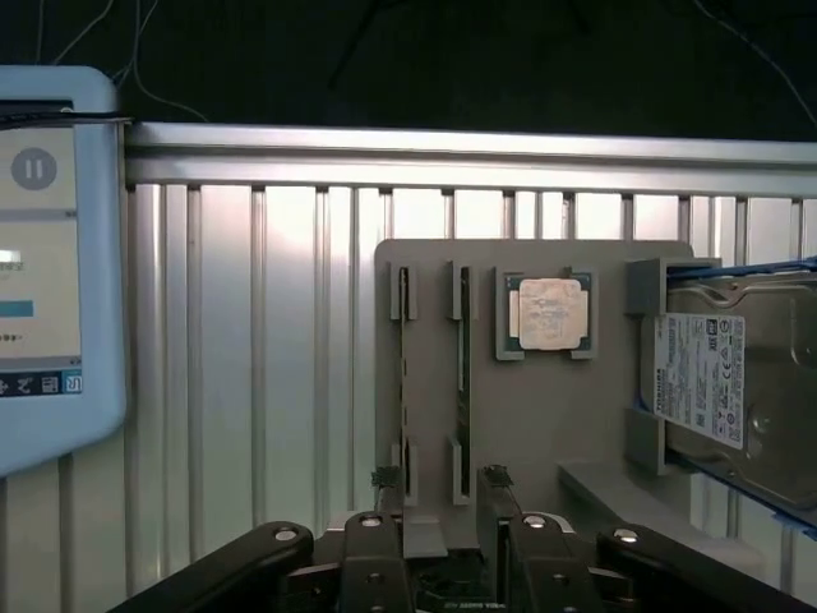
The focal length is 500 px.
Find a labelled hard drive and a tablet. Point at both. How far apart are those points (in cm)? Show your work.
Labelled hard drive: pixel (728, 385), depth ~ 23.8 cm
Tablet: pixel (51, 256), depth ~ 27.7 cm
Offset across the image ~ 35.8 cm
Depth offset = 27.7 - 23.8 = 3.9 cm
Distance = sqrt(offset across the image**2 + depth offset**2) = sqrt(35.8**2 + 3.9**2) = 36.0 cm
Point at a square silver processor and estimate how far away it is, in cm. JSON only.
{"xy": [548, 313], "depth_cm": 30.7}
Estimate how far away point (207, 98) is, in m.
1.118
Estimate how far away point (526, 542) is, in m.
0.098
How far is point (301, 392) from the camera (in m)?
0.318
